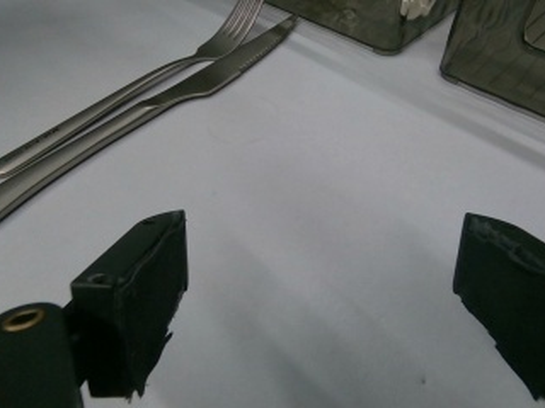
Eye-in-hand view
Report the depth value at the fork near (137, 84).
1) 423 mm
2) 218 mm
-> 2
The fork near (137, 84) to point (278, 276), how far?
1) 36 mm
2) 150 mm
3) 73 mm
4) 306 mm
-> 2
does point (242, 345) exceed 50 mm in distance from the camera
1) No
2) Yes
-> 2
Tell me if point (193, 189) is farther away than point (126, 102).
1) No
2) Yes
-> 1
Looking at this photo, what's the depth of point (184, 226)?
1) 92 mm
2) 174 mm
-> 1
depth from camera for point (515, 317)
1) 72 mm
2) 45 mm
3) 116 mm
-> 1
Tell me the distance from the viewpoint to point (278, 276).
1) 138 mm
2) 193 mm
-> 1
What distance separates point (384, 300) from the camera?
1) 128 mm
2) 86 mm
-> 1
